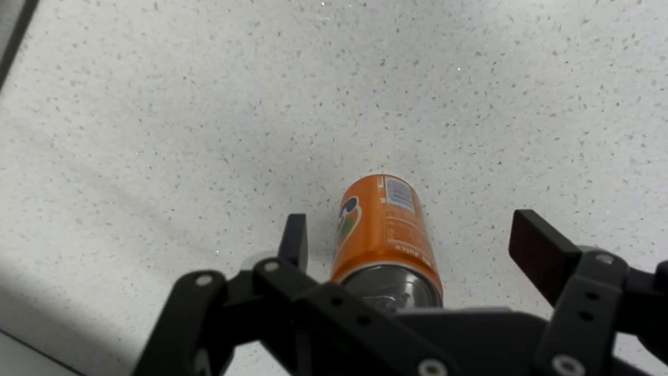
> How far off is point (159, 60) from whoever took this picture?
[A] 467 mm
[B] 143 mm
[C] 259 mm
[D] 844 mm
C
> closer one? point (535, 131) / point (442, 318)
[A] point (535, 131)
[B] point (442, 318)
B
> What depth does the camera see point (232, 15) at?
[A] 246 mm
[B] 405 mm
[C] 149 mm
A
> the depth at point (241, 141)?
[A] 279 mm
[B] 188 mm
A
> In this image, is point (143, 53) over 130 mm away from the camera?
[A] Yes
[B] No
A
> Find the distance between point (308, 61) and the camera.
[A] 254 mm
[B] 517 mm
A
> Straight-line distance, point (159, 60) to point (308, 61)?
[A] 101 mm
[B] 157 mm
A
